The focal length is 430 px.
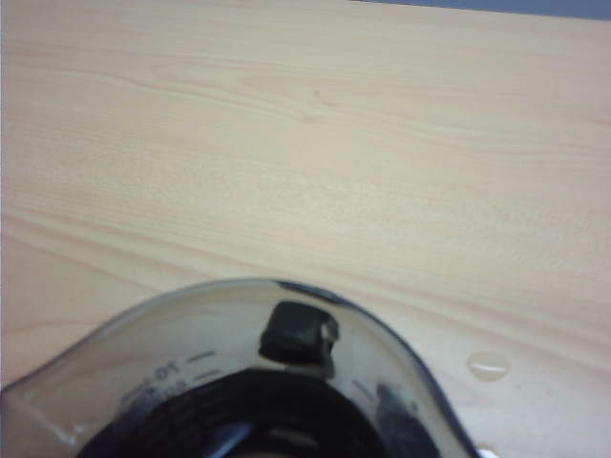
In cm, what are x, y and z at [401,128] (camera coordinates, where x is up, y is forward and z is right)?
(5.5, 24.1, 5.0)

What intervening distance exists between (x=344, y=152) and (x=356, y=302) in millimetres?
96

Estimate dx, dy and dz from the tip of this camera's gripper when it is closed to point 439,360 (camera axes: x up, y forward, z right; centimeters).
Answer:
(-0.5, 4.1, 4.9)

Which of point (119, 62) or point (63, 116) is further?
point (119, 62)

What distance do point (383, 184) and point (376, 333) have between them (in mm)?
83

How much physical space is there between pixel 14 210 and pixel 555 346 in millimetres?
216

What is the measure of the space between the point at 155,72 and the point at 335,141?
0.478 ft

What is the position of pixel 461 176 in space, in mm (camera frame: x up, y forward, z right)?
(24, 208, 72)

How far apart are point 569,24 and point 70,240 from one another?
0.42 metres

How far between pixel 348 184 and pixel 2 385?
148mm

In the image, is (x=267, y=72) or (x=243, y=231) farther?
(x=267, y=72)

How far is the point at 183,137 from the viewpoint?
23.2cm

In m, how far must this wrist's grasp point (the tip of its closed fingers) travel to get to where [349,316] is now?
0.06

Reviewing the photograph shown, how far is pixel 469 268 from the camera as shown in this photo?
166 millimetres

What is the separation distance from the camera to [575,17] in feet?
1.27

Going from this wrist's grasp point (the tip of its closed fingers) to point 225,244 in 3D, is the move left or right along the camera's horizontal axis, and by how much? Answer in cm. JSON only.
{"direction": "left", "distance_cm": 2.5}

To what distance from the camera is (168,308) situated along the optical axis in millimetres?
150

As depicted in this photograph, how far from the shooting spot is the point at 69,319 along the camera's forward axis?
0.15 metres

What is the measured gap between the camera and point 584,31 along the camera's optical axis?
361 millimetres

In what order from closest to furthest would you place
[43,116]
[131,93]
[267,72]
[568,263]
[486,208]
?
[568,263], [486,208], [43,116], [131,93], [267,72]

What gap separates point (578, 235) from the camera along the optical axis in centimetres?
18.0

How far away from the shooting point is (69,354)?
140 millimetres

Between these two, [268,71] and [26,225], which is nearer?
[26,225]

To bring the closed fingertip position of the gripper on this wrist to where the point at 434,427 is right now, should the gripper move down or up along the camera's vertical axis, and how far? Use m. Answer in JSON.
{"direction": "down", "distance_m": 0.018}

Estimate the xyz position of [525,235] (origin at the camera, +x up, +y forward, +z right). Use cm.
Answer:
(-0.3, 17.9, 8.8)

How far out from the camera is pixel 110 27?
0.36 meters

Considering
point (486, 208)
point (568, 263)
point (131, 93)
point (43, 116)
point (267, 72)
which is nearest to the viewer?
point (568, 263)
